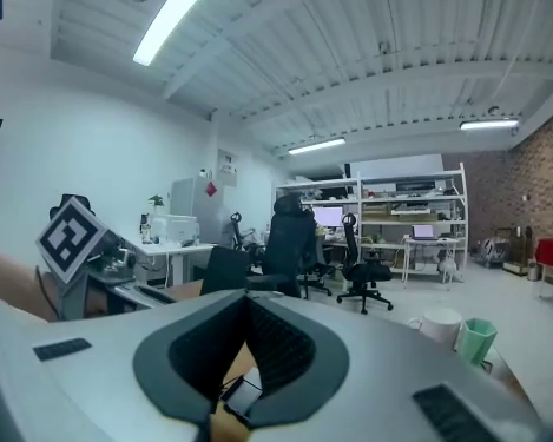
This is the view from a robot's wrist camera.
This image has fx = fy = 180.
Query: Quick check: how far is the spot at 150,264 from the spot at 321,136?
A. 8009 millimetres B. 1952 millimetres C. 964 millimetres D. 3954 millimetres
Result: D
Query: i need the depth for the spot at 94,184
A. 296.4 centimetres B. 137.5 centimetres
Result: B
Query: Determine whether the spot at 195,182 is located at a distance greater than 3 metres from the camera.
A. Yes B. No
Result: B
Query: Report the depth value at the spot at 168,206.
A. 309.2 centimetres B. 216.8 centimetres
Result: B
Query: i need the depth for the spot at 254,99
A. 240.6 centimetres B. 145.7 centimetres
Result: A
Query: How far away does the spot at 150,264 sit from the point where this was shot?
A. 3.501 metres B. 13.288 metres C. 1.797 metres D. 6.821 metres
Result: C
